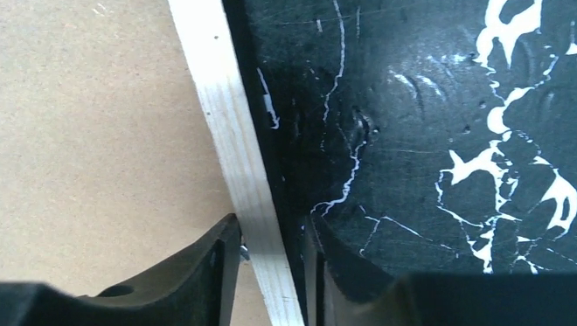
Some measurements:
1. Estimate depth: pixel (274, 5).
11.8 cm
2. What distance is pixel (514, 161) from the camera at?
13.5 cm
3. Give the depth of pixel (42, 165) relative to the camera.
14.8 cm
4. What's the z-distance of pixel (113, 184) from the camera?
14.9 cm
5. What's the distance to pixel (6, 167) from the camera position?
15.1 cm
